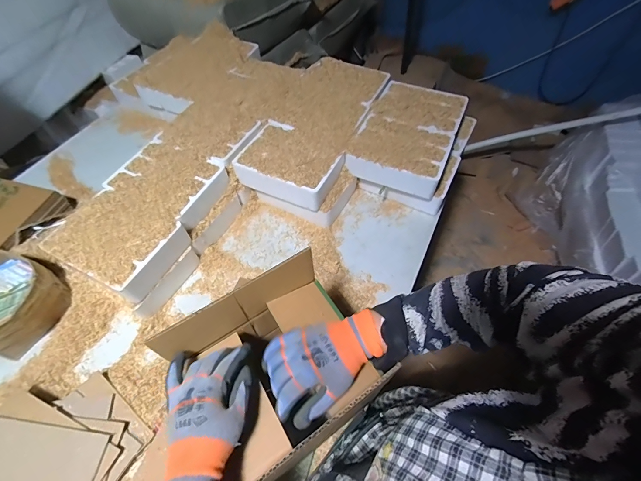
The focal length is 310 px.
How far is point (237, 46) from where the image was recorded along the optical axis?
108.2cm

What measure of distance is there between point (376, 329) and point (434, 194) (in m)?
0.50

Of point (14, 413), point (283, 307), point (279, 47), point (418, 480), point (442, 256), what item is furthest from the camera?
point (442, 256)

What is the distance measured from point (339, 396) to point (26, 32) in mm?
1847

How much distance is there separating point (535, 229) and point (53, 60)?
8.276 ft

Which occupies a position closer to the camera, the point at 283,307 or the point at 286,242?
the point at 283,307

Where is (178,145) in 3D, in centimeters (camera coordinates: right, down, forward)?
(-36.9, -24.8, 81.7)

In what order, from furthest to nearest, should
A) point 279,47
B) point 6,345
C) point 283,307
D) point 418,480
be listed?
point 279,47, point 6,345, point 283,307, point 418,480

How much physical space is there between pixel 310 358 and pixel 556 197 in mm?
1944

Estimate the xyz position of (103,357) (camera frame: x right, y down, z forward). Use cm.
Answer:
(-46.8, 25.2, 67.9)

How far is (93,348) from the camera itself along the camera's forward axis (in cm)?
68.4

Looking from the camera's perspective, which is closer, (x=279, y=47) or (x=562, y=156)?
(x=279, y=47)

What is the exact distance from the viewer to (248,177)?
2.581ft

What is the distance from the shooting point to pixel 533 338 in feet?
1.03

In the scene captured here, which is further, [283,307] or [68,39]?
[68,39]

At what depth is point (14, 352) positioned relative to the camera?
647mm

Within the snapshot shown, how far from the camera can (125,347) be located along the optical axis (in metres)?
0.69

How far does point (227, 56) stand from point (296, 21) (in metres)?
0.49

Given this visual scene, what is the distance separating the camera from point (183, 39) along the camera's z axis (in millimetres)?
1188

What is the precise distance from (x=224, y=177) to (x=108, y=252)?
308mm

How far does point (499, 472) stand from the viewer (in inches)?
8.56

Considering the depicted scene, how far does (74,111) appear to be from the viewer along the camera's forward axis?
1.68 meters

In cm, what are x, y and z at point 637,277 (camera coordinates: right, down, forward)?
(121.9, 14.2, 121.1)
